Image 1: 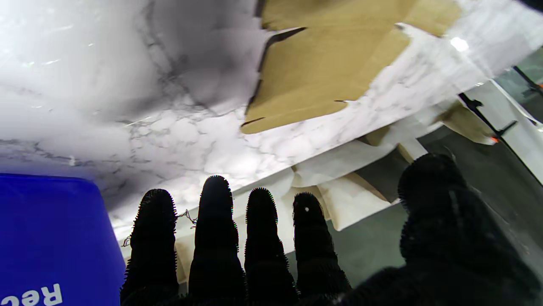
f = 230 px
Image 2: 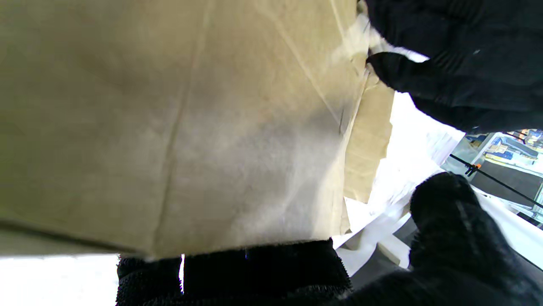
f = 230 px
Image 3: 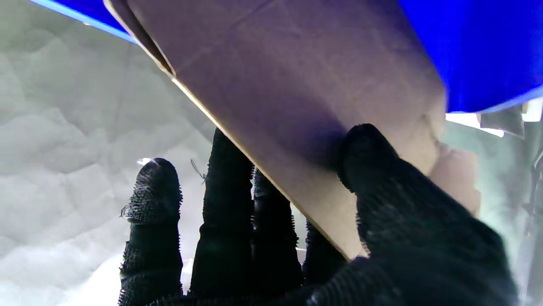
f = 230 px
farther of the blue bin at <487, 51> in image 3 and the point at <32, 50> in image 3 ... the point at <32, 50> in image 3
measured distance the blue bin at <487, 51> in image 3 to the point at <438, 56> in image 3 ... 3.1 cm
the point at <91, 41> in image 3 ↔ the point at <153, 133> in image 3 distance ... 22.1 cm
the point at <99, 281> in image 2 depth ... 13.2 cm
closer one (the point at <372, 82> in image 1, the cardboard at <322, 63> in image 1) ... the cardboard at <322, 63> in image 1
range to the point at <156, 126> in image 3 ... 51.8 cm
